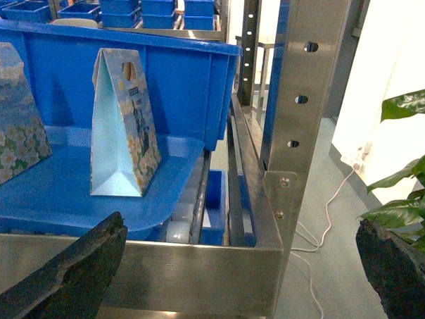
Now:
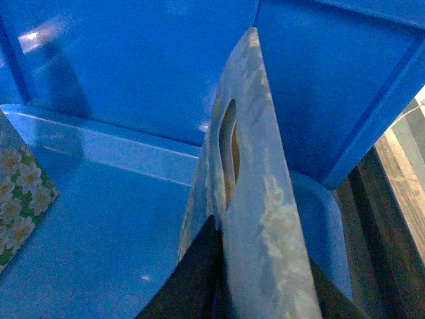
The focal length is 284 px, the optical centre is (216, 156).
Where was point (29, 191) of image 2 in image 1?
[39, 140]
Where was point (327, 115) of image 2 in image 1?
[190, 100]
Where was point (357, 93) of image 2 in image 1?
[198, 86]
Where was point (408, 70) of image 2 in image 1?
[213, 73]
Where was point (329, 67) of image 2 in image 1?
[182, 76]
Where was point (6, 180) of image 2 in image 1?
[31, 128]
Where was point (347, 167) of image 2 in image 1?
[212, 132]
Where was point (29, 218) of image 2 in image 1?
[37, 154]
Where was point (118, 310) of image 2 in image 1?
[81, 182]
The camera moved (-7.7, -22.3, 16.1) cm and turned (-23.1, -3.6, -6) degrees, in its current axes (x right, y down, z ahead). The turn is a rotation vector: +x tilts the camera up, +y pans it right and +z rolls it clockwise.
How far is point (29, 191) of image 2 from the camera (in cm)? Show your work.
In image 1: (39, 140)
Lens distortion: small
Corrected for the turn = (39, 140) rotated by (23.1, 3.6, 6) degrees = (52, -2)
Parallax in y = -2 − 191 = -193 px
Pixels from centre = -2 − 156 = -158 px
Depth = (focal length × move down − pixels from centre × move ahead) ÷ parallax = (284 × (-22.3) − (-158) × 16.1) ÷ (-193) = (-6333.2 − (-2543.8)) ÷ (-193) = -3789.4 ÷ (-193) = 19.6 cm
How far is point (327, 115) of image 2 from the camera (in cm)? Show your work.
In image 1: (190, 100)
Lens distortion: small
Corrected for the turn = (190, 100) rotated by (23.1, 3.6, 6) degrees = (219, -39)
Parallax in y = -39 − 115 = -154 px
Pixels from centre = -39 − 156 = -195 px
Depth = (focal length × move down − pixels from centre × move ahead) ÷ parallax = (284 × (-22.3) − (-195) × 16.1) ÷ (-154) = (-6333.2 − (-3139.5)) ÷ (-154) = -3193.7 ÷ (-154) = 20.7 cm
